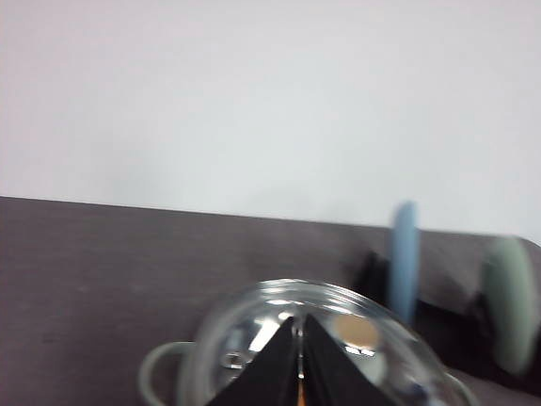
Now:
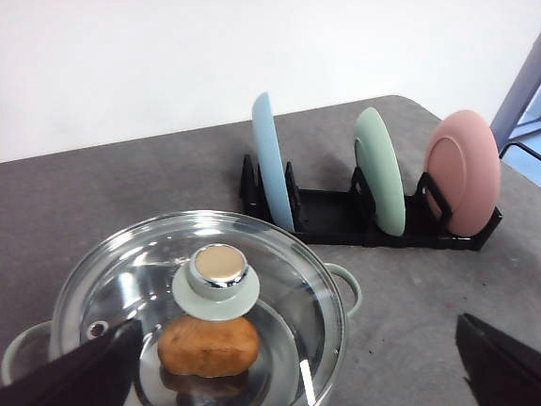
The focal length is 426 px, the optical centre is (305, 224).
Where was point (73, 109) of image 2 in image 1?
[237, 182]
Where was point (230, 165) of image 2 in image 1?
[350, 259]
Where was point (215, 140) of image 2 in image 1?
[342, 236]
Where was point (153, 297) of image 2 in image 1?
hidden
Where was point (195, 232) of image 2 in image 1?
[324, 303]
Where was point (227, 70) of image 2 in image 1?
[369, 178]
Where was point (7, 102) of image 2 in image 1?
[193, 163]
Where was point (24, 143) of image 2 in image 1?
[191, 199]
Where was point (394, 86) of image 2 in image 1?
[522, 229]
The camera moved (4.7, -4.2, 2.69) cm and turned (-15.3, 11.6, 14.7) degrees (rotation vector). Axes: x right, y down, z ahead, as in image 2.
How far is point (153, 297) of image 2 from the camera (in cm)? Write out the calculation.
Match in image 1: hidden, so can't triangulate
Depth by eye ~ 44.2 cm
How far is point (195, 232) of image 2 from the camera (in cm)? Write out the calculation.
Match in image 1: (324, 303)
Lens distortion: small
With the camera's turn undone = (324, 303) rotated by (15.3, -11.6, -14.7) degrees = (243, 193)
Shift in x = 243 - 195 = 48 px
Pixels from centre = 243 - 305 = -62 px
Depth = (focal length * move right - pixels from centre * move ahead) / shift = (426 * 4.7 - (-62) * 2.69) / 48 = (2002.2 - (-166.78)) / 48 = 2168.98 / 48 = 45.2 cm
